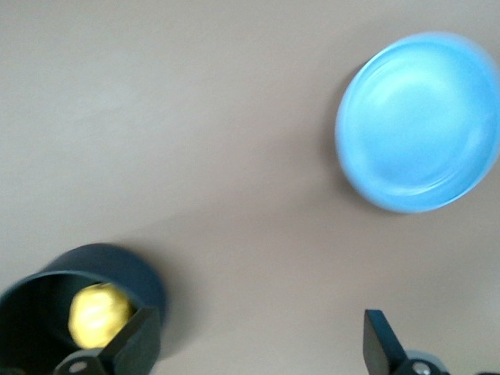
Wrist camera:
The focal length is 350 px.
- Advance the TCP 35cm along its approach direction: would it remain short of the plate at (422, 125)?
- No
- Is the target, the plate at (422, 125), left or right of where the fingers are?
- For the plate at (422, 125), it's right.
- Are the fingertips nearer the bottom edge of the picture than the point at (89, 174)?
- Yes.
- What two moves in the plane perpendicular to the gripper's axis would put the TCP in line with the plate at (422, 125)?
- Go 17.6cm right and 10.7cm up.
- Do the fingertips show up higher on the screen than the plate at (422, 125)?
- No.
